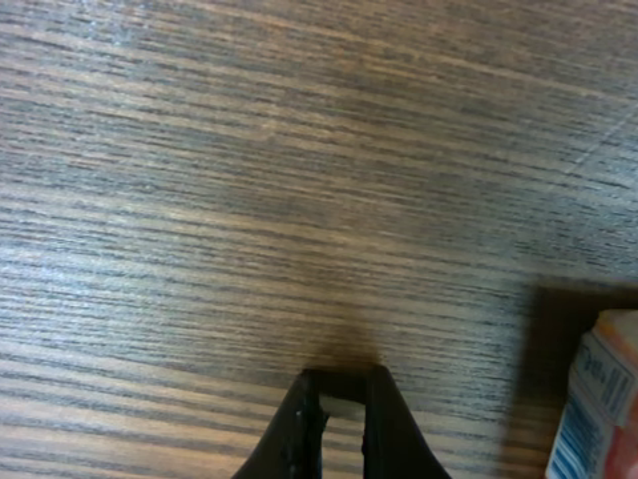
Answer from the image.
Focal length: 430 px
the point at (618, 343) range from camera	7.9 centimeters.
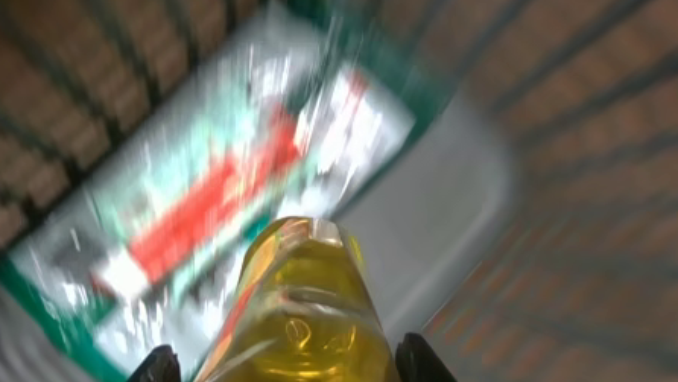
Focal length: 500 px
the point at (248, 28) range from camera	33.3 centimeters.
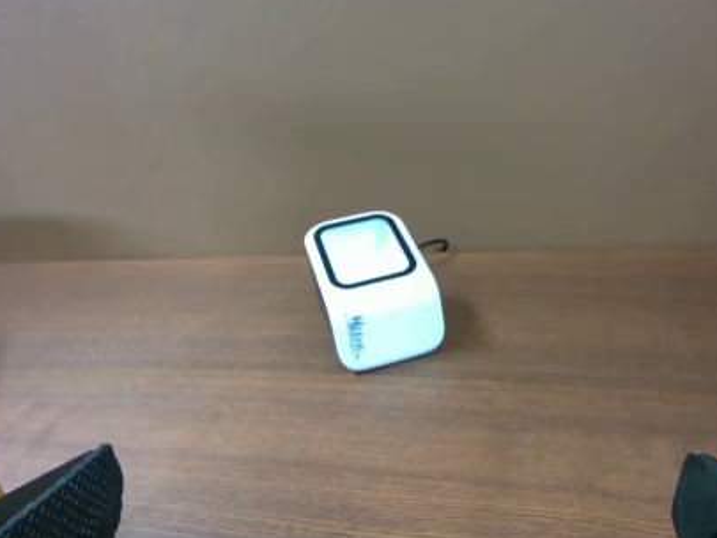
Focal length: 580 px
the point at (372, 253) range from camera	47.3 centimeters.
